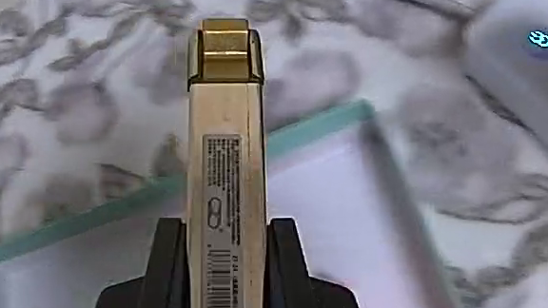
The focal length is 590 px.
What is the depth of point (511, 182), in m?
0.237
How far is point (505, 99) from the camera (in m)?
0.251
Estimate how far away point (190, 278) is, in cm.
10.5
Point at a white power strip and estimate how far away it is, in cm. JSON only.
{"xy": [522, 68], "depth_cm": 23.4}
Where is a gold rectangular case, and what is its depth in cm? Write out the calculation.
Location: (227, 173)
Edges: (187, 207), (266, 207)
Span in pixels = 266 - 187 = 79 px
Physical span: about 1.5 cm
Depth = focal length * physical span / span in pixels = 590 * 1.5 / 79 = 11.2 cm
